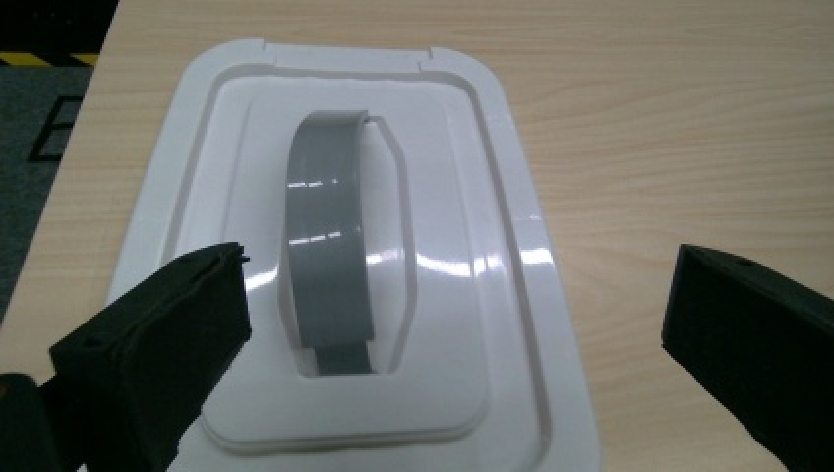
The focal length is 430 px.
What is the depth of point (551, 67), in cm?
27.0
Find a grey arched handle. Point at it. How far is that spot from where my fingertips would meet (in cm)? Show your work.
Where the fingertips would meet: at (453, 264), depth ≈ 11.4 cm
Grey arched handle: at (325, 244), depth ≈ 13.6 cm
Ahead = object depth − fingertip depth = 13.6 − 11.4 = 2.2 cm
Right of the fingertips ≈ -3.9 cm
Down from the fingertips ≈ -0.5 cm
Total distance = √(ahead² + right² + down²) = √(2.2² + (-3.9)² + (-0.5)²) = 4.5 cm
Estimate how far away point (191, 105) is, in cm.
20.7
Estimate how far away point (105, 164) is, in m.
0.192
